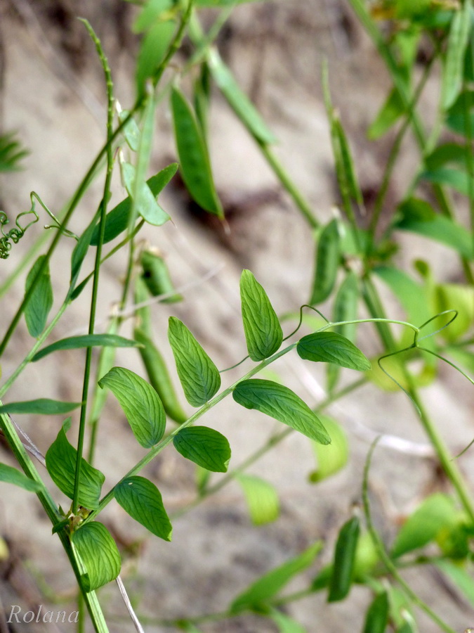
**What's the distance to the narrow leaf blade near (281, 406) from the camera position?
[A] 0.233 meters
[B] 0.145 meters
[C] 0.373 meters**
A

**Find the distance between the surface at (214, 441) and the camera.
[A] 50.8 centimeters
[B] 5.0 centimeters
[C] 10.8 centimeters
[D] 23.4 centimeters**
D

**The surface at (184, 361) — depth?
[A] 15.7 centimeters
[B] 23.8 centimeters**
B

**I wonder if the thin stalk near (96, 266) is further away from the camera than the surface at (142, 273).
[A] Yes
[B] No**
B

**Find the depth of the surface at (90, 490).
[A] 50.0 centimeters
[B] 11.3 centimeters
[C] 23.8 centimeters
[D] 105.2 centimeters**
C

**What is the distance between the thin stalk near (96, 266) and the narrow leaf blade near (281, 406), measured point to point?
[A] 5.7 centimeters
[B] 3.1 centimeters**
A

